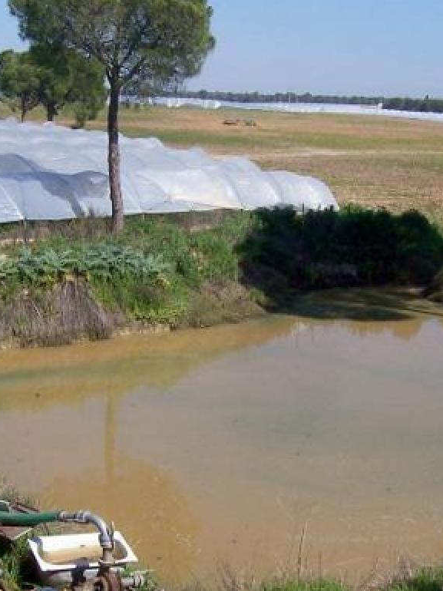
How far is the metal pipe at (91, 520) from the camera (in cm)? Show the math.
Opposite edges: (59, 511), (113, 547)
Physical size ≈ 42.6 cm
Size in the image = √((113 - 59)² + (547 - 511)²) = 65 px
Focal length ≈ 880 px
Distance = focal length × physical size / size in the image = 880 × 42.6 / 65 = 576.7 cm
